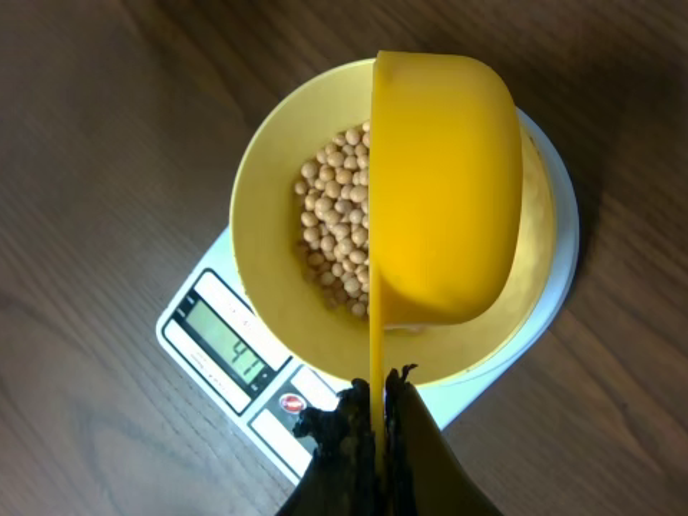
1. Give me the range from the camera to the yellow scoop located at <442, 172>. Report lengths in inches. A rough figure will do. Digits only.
4
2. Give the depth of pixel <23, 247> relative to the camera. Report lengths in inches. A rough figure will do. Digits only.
12
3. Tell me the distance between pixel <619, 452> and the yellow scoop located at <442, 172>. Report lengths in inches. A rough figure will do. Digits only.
8
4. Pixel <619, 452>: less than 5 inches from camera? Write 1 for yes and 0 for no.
0
